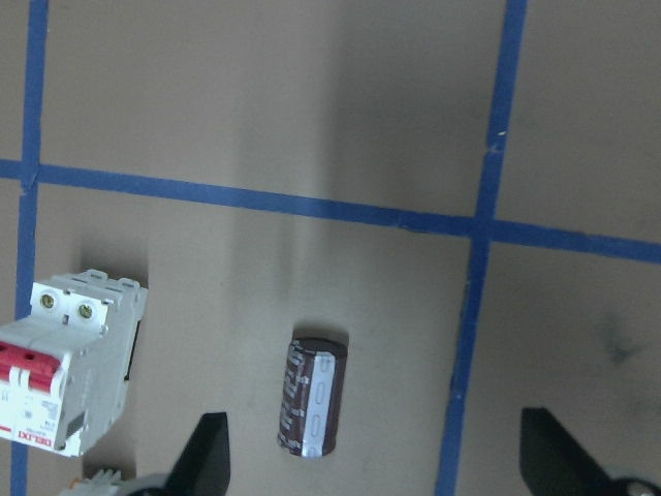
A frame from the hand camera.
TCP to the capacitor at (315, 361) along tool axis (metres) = 0.067
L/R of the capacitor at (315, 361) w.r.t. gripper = left
